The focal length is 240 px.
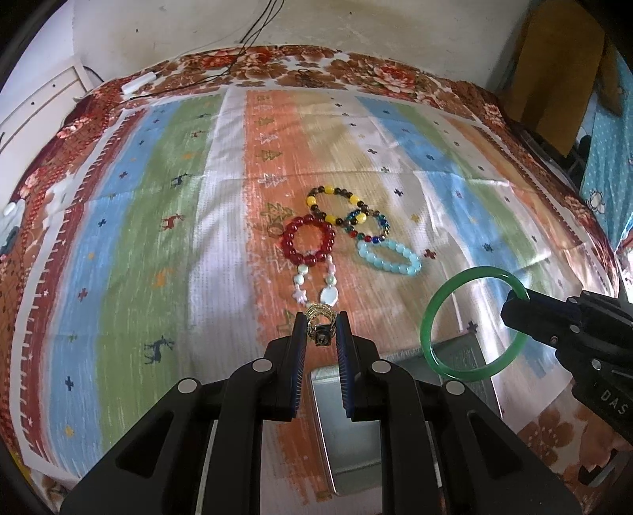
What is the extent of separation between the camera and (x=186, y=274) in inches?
9.11

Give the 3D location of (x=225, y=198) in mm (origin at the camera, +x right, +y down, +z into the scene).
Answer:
(-128, -85, 302)

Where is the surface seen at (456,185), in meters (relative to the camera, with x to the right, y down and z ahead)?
(0.266, -0.148, 0.407)

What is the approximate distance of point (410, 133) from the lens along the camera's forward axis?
1.665 ft

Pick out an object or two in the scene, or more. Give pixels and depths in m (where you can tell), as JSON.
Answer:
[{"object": "grey metal box", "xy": [348, 427]}, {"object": "pale blue bead bracelet", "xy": [411, 260]}, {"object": "red bead bracelet", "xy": [288, 234]}, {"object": "multicoloured bead bracelet", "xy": [381, 226]}, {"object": "small gold ring ornament", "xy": [320, 314]}, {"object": "floral bedspread", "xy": [356, 67], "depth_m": 0.701}]

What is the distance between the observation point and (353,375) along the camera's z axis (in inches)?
2.97

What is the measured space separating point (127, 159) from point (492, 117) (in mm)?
1341

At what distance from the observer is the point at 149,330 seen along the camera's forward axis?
0.621 ft

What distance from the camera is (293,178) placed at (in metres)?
0.346

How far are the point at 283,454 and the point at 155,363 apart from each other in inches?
5.51

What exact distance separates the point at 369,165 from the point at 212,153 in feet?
0.889

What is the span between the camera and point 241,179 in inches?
12.99

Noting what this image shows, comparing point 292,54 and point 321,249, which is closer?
point 321,249

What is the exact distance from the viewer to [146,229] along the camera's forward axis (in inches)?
9.99

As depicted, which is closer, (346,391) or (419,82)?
(346,391)

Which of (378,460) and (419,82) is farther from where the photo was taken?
(419,82)

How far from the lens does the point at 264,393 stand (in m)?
0.069

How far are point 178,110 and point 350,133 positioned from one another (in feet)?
1.425
